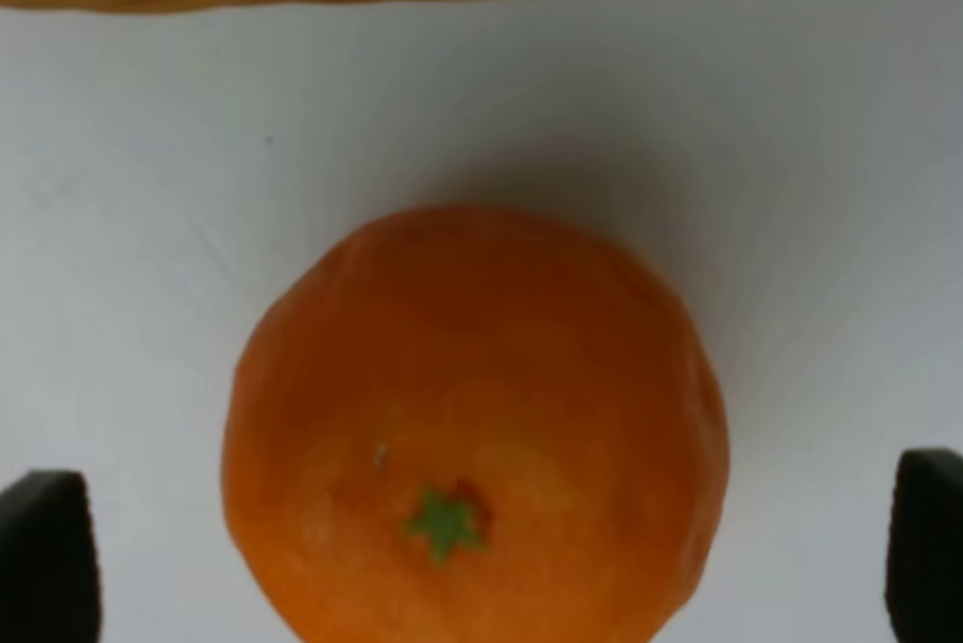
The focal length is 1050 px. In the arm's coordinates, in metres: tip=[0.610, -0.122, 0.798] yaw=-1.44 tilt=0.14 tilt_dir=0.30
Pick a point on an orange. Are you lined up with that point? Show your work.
Orange: at (473, 435)
Spot straight below the gripper: (493, 453)
Gap right in the image ≈ -0.003 m
Gap up in the image ≈ 0.002 m
Image right, in the arm's axes = (cos(yaw), sin(yaw)) = (cos(-1.44), sin(-1.44)) = (0.130, -0.991)
Image up, in the arm's axes = (-sin(yaw), cos(yaw)) = (0.991, 0.130)
Move = gap right × image right + gap up × image up = -0.003 × (0.130, -0.991) + 0.002 × (0.991, 0.130) = (0.002, 0.003) m
Goal = tip + move = (0.610, -0.122) + (0.002, 0.003) = (0.612, -0.119) m
Length of the move = √(0.002² + 0.003²) = 0.004 m
Lined up (within 0.02 m)? 0.004 < 0.02, so yes
